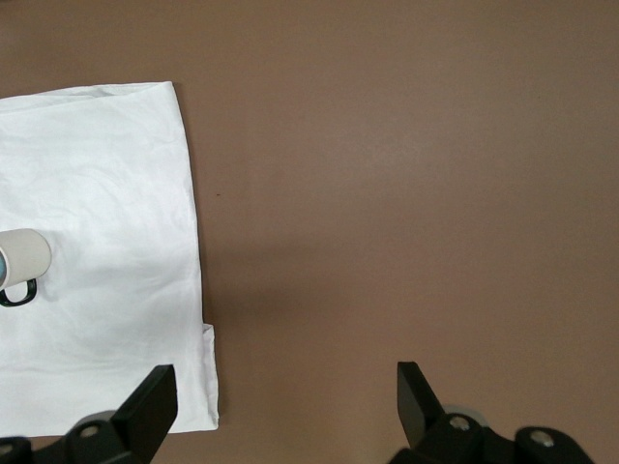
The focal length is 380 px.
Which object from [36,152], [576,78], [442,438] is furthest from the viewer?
[36,152]

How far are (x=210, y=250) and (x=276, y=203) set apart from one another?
14.0 cm

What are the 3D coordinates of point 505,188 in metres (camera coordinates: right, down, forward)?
(0.313, -0.072, 0.602)

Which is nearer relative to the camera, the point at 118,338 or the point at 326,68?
the point at 326,68

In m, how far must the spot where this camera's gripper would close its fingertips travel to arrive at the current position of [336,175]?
0.479

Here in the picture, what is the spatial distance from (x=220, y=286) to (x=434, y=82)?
487 millimetres

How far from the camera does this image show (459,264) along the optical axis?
61.9 centimetres

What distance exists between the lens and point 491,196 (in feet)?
1.983

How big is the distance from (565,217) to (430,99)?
291 millimetres

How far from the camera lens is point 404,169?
60.7 centimetres

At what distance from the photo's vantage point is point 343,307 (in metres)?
0.638

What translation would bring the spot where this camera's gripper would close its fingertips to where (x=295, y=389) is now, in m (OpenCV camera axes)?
(-0.018, 0.215, 0.495)

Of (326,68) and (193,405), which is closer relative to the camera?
(326,68)

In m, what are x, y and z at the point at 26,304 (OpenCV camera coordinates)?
(-0.502, 0.124, 0.653)

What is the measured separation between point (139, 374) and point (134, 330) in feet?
0.266

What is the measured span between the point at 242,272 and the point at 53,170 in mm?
363

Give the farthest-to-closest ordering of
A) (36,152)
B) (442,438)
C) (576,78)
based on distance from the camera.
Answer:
(36,152) → (576,78) → (442,438)

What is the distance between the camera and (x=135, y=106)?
61.1 centimetres

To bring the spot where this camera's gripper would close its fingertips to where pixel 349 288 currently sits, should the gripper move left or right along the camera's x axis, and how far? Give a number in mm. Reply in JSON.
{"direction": "right", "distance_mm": 75}

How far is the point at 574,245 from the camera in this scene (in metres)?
0.605

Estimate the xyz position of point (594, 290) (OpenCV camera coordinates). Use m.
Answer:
(0.466, 0.094, 0.611)

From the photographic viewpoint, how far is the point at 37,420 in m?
0.676

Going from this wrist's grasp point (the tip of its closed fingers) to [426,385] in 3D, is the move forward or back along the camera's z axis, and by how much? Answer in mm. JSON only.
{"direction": "back", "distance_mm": 38}

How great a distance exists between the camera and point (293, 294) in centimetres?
64.0

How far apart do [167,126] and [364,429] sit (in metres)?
0.623

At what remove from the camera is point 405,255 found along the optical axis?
0.622 m
